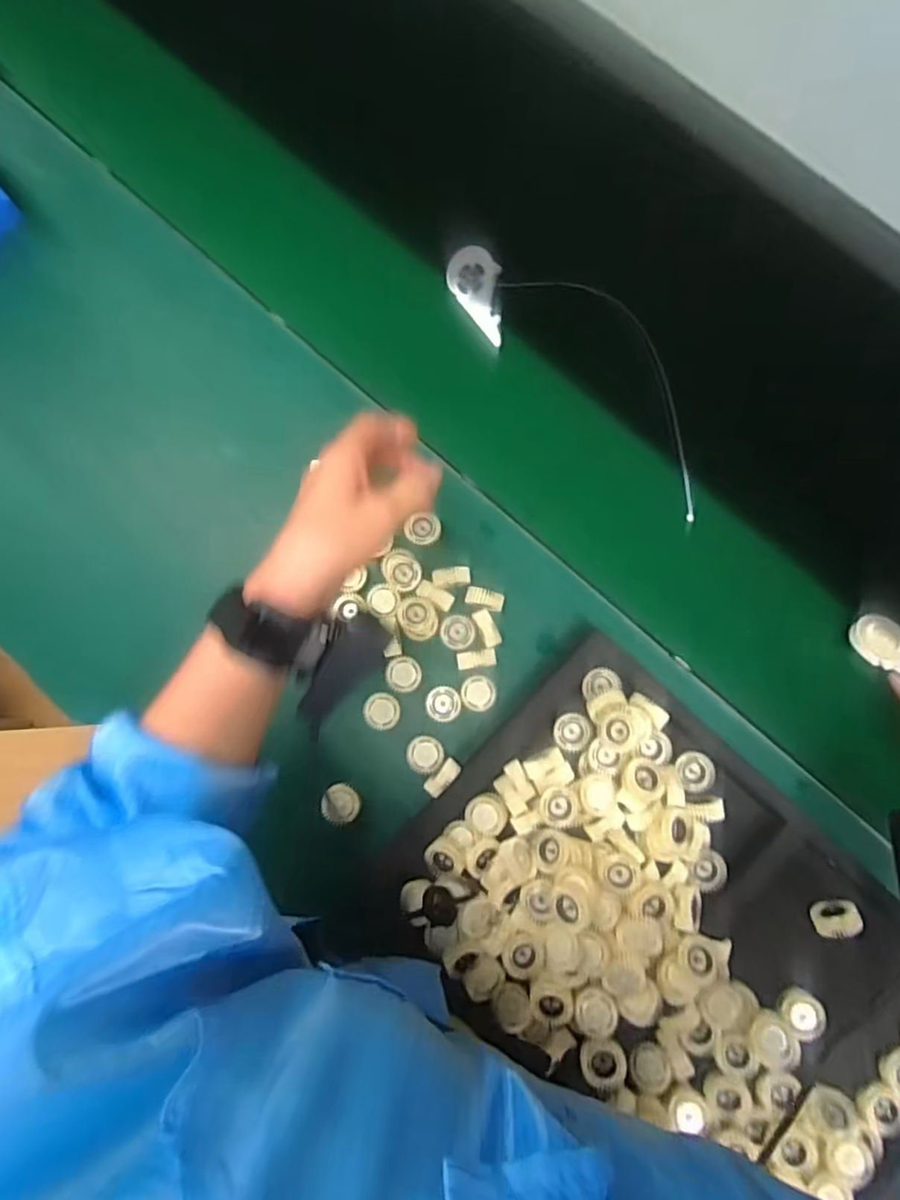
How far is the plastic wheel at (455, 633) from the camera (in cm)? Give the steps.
Opposite edges: (458, 614), (458, 653)
Actual span ≈ 3.2 cm
Apparent span = 653 - 614 = 39 px
Focal length ≈ 590 px
Depth = focal length · actual span / apparent span = 590 · 3.2 / 39 = 48.4 cm
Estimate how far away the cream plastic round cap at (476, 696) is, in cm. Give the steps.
Opposite edges: (478, 674), (478, 713)
Actual span ≈ 3.1 cm
Apparent span = 713 - 674 = 39 px
Depth = focal length · actual span / apparent span = 590 · 3.1 / 39 = 46.9 cm
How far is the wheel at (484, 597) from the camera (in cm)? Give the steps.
Opposite edges: (466, 592), (503, 605)
Actual span ≈ 3.2 cm
Apparent span = √((503 - 466)² + (605 - 592)²) = 39 px
Depth = focal length · actual span / apparent span = 590 · 3.2 / 39 = 48.4 cm
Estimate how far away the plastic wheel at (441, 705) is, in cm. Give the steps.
Opposite edges: (443, 686), (443, 723)
Actual span ≈ 3.0 cm
Apparent span = 723 - 686 = 37 px
Depth = focal length · actual span / apparent span = 590 · 3.0 / 37 = 47.8 cm
